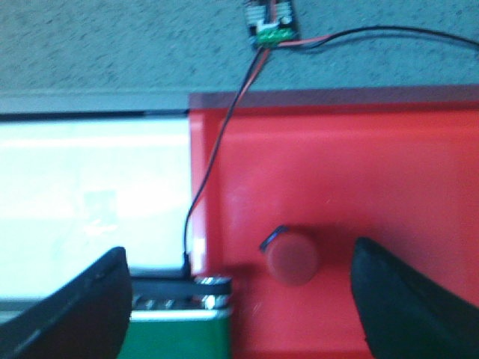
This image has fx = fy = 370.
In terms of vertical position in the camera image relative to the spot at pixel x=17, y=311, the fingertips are further up.
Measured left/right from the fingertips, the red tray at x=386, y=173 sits 12.9 centimeters to the right.
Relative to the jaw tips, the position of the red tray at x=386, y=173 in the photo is higher.
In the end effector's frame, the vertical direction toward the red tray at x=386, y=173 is down.
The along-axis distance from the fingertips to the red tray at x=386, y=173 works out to 21.3 centimeters.
